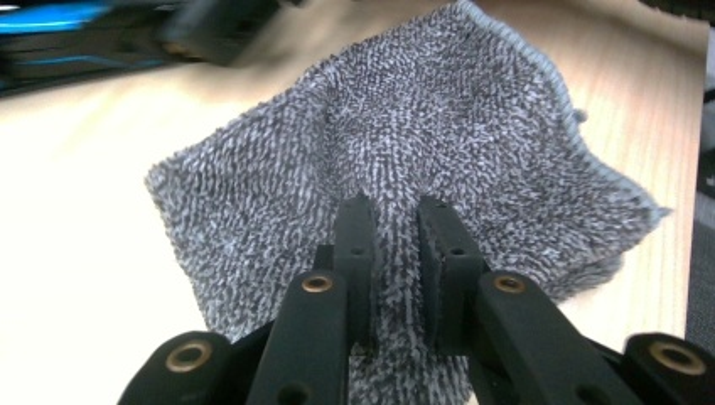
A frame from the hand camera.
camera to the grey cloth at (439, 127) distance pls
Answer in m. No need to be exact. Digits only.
0.14
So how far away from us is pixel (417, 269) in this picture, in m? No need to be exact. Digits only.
0.10
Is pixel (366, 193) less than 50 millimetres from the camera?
no
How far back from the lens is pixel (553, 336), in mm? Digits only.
54
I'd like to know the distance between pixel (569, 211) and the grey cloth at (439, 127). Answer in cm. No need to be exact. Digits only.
5
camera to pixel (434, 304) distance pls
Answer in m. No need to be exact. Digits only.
0.08
